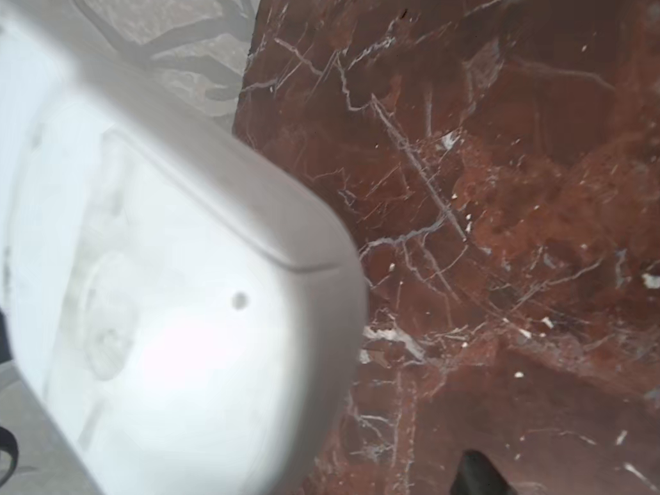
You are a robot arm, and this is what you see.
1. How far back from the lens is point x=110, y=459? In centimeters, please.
6.8
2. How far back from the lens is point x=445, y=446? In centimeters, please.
22.0
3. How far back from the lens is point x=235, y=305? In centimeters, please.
4.9
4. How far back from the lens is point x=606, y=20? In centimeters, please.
18.4
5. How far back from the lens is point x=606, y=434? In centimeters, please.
16.4
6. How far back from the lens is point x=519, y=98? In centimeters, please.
21.4
